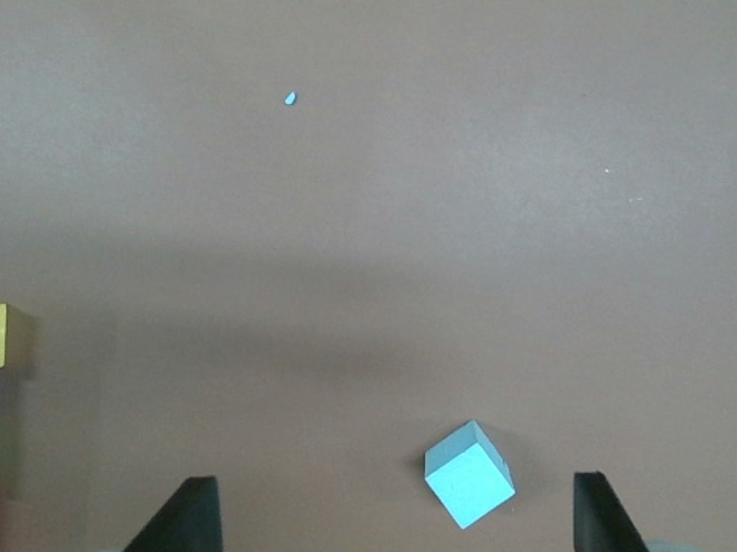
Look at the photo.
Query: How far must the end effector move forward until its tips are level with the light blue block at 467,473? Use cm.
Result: Something like 34.6 centimeters.
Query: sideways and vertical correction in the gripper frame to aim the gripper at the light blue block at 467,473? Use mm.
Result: Go 40 millimeters to the right and 167 millimeters down.
